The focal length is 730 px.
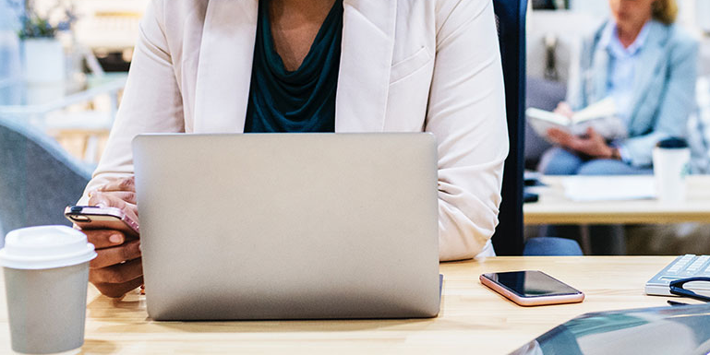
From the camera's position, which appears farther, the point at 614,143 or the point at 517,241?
the point at 614,143

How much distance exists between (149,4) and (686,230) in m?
2.79

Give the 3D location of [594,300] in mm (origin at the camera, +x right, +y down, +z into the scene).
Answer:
(280, 144, 857)

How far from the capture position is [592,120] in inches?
139

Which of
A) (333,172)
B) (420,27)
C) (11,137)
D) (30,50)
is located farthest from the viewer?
(30,50)

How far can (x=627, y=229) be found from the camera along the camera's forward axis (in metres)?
3.30

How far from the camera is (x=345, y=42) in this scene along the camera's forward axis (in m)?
1.25

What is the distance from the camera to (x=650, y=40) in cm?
359

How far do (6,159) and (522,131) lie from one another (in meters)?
1.43

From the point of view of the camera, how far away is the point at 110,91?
12.6 feet

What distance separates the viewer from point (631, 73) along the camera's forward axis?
12.2ft

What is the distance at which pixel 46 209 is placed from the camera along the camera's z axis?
2.09 m

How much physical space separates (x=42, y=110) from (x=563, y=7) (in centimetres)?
313

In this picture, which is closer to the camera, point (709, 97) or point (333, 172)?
point (333, 172)

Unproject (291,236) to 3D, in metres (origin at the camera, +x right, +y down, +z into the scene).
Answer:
(-0.06, 0.06, 0.72)

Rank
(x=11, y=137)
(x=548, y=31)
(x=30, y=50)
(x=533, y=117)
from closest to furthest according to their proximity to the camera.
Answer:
(x=11, y=137), (x=533, y=117), (x=30, y=50), (x=548, y=31)

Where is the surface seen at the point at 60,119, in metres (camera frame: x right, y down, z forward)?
(-1.42, -0.28, 3.53)

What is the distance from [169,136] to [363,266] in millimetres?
229

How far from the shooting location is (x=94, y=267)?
85cm

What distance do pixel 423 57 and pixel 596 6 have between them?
147 inches

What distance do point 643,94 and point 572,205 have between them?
185 cm

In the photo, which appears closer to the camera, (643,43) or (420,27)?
(420,27)

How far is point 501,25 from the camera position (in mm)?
1406
